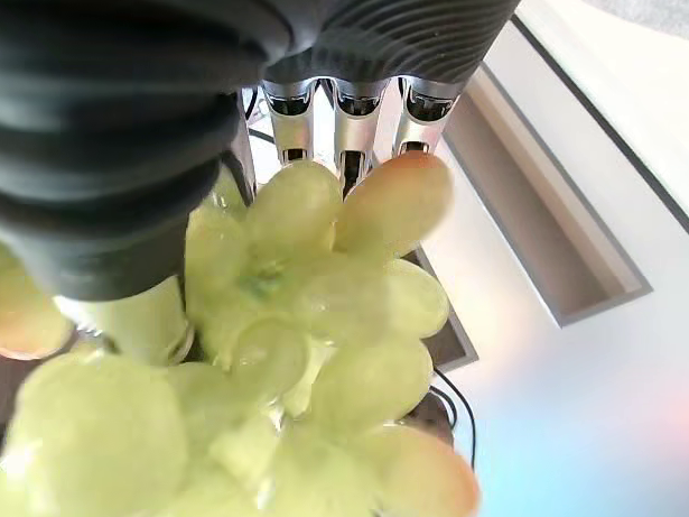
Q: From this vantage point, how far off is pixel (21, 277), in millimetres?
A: 83 millimetres.
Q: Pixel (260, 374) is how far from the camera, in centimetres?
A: 8.4 centimetres.
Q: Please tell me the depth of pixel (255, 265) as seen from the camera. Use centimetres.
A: 9.1 centimetres.
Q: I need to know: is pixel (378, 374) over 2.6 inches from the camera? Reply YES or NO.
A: YES.
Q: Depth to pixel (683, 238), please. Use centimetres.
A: 111.8 centimetres.
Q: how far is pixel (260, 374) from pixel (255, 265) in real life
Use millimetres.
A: 27 millimetres.
